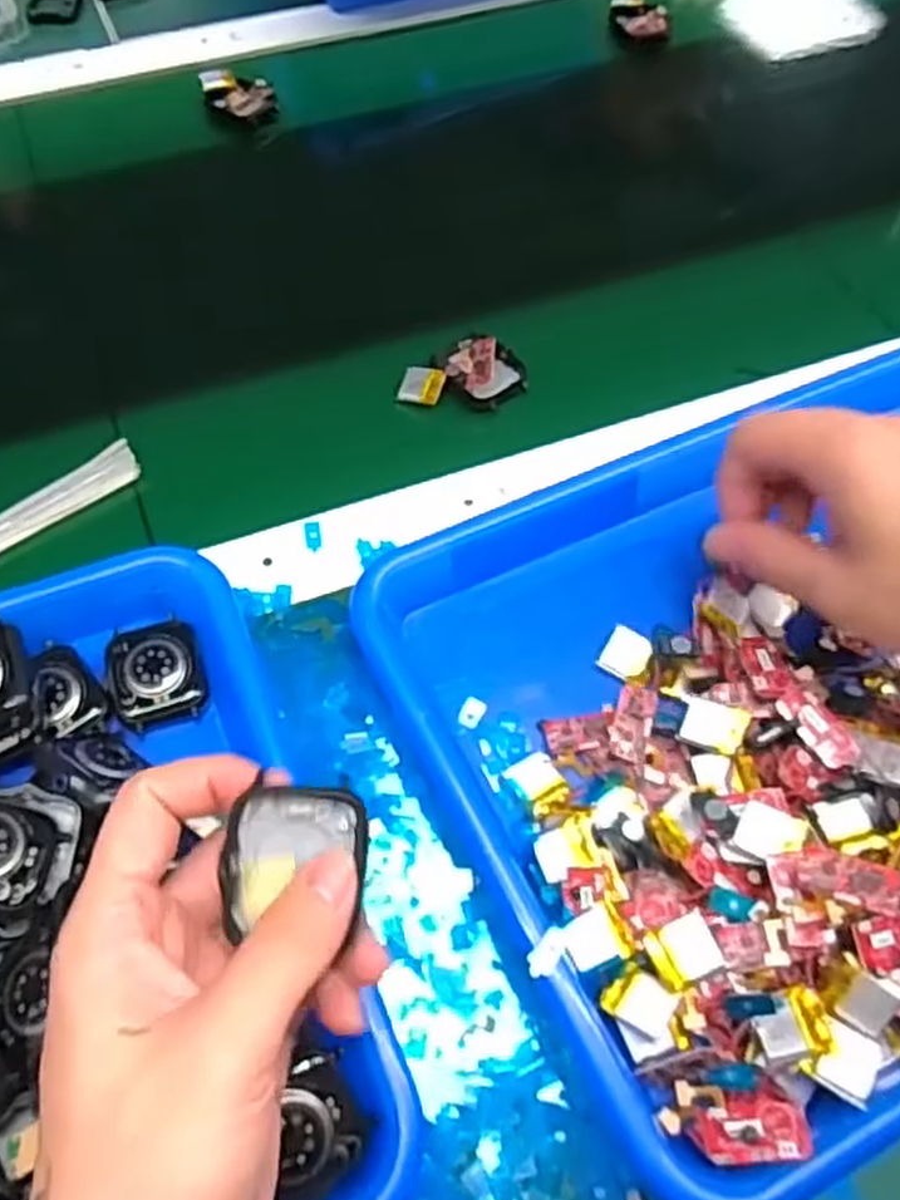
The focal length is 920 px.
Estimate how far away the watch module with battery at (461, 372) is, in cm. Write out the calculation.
Opposite edges: (400, 381), (526, 380)
Real size ≈ 6.5 cm
Size in pixels = √((526 - 400)² + (381 - 380)²) = 126 px
Depth = focal length · real size / size in pixels = 920 · 6.5 / 126 = 47.5 cm
